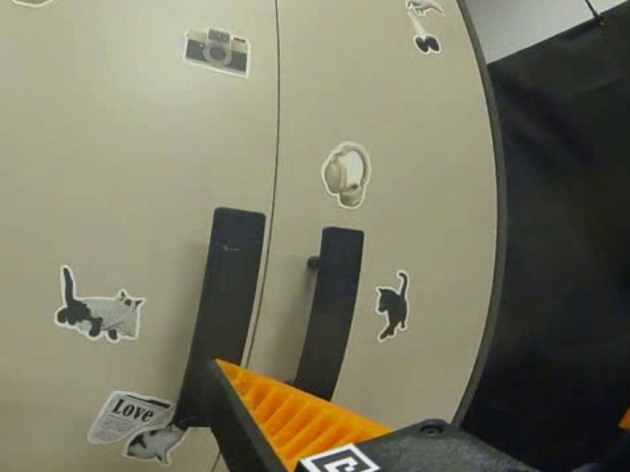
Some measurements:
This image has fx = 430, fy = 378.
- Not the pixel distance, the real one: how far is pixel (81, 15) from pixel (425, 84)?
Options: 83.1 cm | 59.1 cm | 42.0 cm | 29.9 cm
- 29.9 cm
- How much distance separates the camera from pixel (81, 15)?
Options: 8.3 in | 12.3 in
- 8.3 in
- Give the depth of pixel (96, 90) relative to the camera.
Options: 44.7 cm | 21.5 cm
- 21.5 cm
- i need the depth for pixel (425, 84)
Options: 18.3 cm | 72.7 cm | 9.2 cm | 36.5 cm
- 36.5 cm
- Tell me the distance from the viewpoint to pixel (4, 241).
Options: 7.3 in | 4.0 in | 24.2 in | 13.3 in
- 7.3 in
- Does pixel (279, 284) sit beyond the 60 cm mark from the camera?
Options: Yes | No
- No
